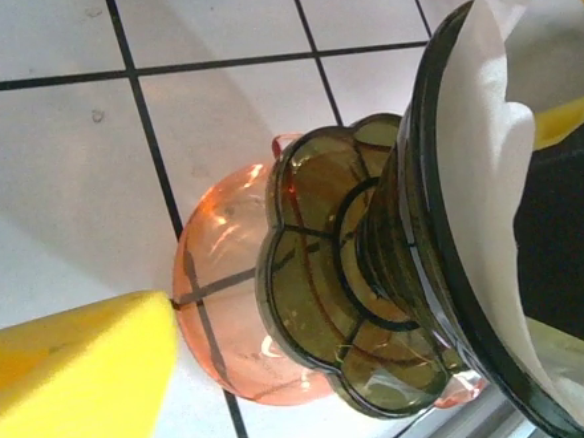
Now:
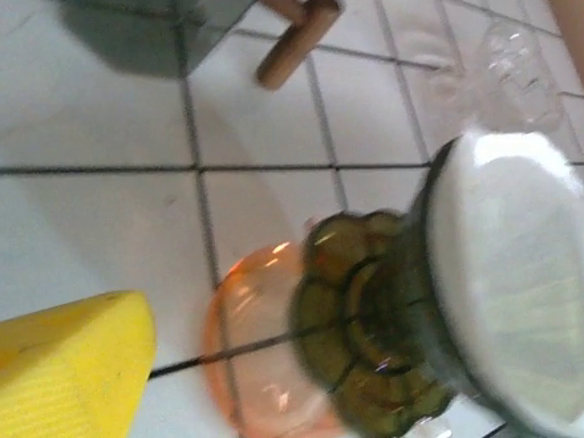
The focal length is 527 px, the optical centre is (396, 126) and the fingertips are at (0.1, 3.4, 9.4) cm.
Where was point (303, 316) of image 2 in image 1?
[283, 270]
